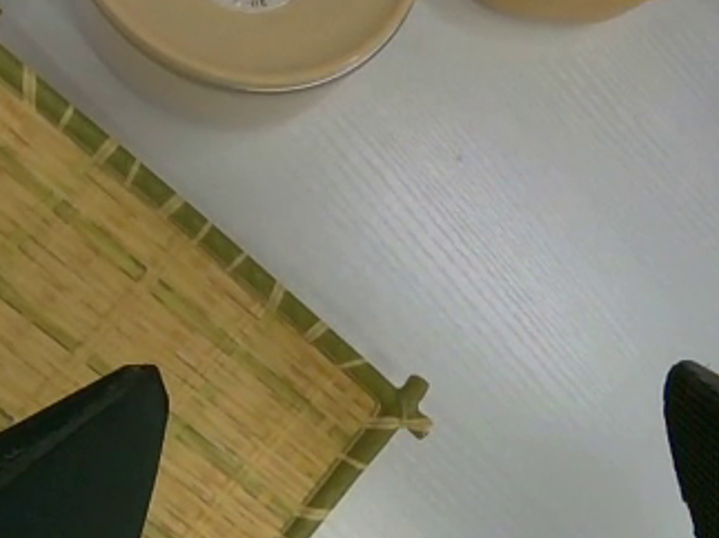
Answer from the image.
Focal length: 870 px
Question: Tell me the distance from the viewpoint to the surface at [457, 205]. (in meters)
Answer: It's about 0.358 m away.

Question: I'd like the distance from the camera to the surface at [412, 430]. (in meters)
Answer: Maybe 0.320 m.

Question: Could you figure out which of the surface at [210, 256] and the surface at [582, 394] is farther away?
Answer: That would be the surface at [582, 394].

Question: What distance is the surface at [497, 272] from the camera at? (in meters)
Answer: It's roughly 0.361 m from the lens.

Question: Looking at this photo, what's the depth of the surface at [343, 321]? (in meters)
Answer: It's 0.342 m away.

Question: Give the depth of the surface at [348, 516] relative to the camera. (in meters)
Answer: It's roughly 0.337 m from the lens.

